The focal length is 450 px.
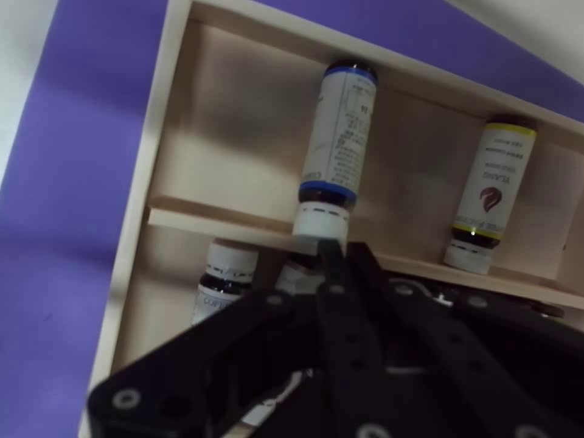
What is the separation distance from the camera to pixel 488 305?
0.12 m

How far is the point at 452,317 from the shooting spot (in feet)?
0.36

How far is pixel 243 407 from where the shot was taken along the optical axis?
0.364 feet

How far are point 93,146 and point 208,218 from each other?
5.7 cm

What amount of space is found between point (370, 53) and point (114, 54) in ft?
0.35

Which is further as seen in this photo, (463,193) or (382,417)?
(463,193)

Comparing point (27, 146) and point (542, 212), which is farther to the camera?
point (542, 212)

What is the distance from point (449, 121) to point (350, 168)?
0.09m

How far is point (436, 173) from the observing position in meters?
0.24

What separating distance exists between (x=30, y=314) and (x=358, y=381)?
0.16 m

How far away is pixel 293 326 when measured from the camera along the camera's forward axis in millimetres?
121

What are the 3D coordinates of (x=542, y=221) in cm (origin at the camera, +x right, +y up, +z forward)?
(14.2, -0.1, 26.5)

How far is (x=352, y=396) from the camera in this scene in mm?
78

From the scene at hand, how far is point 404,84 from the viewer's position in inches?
8.34

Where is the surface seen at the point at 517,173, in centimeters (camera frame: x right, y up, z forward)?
(10.9, 2.2, 22.4)

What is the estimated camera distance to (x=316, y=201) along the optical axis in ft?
0.58

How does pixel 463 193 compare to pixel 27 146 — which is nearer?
pixel 27 146

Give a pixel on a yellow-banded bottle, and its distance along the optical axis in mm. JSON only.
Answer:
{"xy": [496, 182], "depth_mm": 223}

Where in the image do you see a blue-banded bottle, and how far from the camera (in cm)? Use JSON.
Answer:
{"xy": [337, 134], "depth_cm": 18.0}
